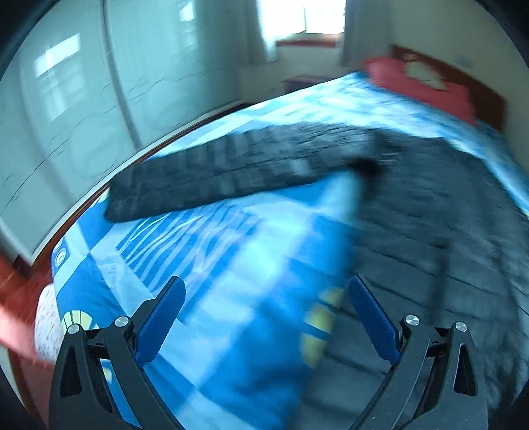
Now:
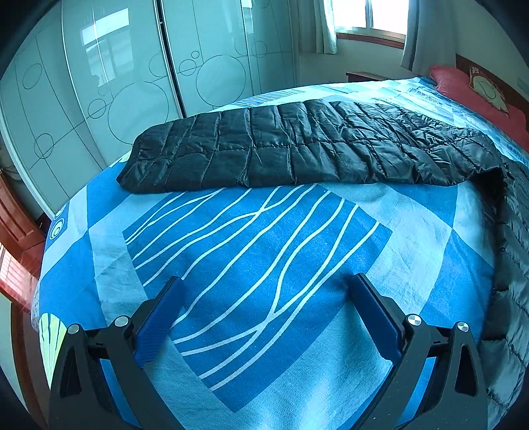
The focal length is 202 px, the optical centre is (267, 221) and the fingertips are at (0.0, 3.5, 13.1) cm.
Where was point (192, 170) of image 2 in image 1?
[152, 202]
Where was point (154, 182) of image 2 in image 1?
[130, 213]
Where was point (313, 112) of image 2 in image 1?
[228, 146]
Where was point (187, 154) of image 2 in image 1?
[148, 192]
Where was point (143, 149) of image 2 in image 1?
[117, 191]
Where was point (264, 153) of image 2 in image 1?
[193, 186]
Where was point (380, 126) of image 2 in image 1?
[272, 148]
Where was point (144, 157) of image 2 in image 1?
[119, 197]
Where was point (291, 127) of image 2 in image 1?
[211, 163]
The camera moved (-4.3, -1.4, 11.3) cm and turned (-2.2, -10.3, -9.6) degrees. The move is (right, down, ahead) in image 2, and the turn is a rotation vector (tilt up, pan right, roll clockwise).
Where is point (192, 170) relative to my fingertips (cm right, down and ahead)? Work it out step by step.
Same point in image 1: (152, 202)
Lens distortion: too large to triangulate
Depth: about 17.4 cm
Right of the camera: about -7.0 cm
Down from the camera: about -4.8 cm
Offset = (right, down, depth) - fingertips = (-7.0, -4.8, 17.4) - (0.0, 3.5, 13.1) = (-7.0, -8.3, 4.3) cm
Between the fingers? no
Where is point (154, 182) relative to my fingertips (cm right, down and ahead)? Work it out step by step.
Same point in image 1: (130, 213)
Lens distortion: too large to triangulate
Depth: about 17.2 cm
Right of the camera: about -11.0 cm
Down from the camera: about -3.8 cm
Offset = (right, down, depth) - fingertips = (-11.0, -3.8, 17.2) - (0.0, 3.5, 13.1) = (-11.0, -7.3, 4.1) cm
Between the fingers? no
